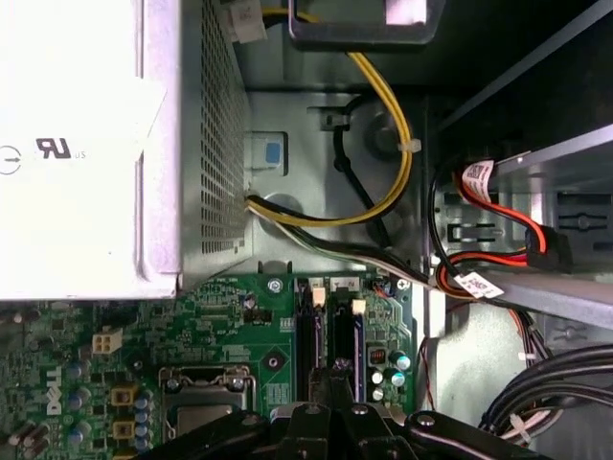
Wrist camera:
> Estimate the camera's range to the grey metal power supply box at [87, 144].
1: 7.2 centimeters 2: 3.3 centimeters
1
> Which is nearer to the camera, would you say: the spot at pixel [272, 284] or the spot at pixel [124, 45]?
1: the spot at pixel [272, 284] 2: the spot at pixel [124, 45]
2
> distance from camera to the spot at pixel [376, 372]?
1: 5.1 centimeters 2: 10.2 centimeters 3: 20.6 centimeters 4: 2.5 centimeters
3
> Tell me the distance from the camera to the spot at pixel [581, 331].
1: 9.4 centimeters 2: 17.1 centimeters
2
